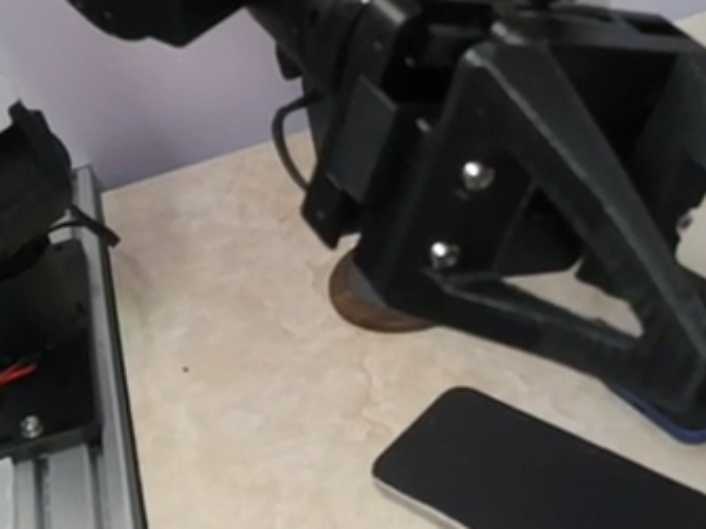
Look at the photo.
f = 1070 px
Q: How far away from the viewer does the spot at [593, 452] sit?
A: Approx. 47.0 centimetres
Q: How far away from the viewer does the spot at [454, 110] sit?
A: Approx. 22.0 centimetres
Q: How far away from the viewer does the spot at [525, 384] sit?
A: Approx. 52.8 centimetres
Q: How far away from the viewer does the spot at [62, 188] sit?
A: Approx. 55.8 centimetres
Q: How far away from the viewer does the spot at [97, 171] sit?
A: Approx. 82.3 centimetres
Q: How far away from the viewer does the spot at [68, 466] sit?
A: Approx. 53.5 centimetres
